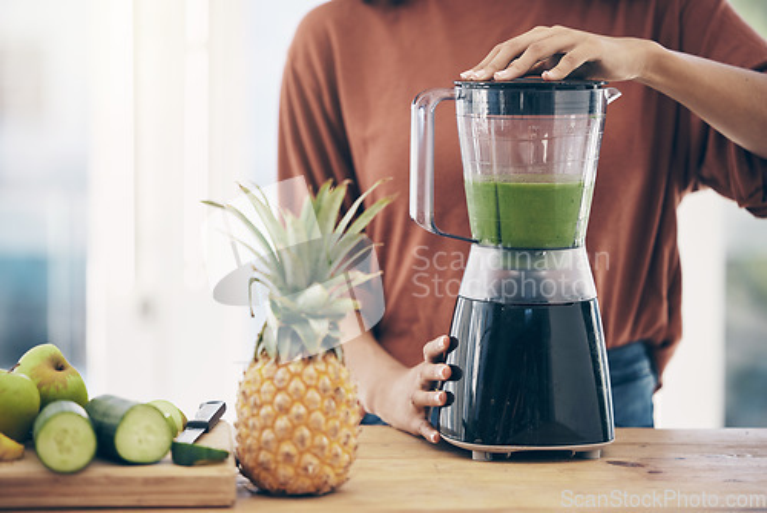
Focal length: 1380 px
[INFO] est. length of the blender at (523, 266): 0.37 meters
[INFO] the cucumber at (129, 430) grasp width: 0.06 meters
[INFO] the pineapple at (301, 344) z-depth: 1.27 meters
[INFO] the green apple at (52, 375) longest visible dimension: 0.08 meters
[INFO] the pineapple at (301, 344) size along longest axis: 0.28 meters
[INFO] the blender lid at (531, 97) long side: 0.15 meters
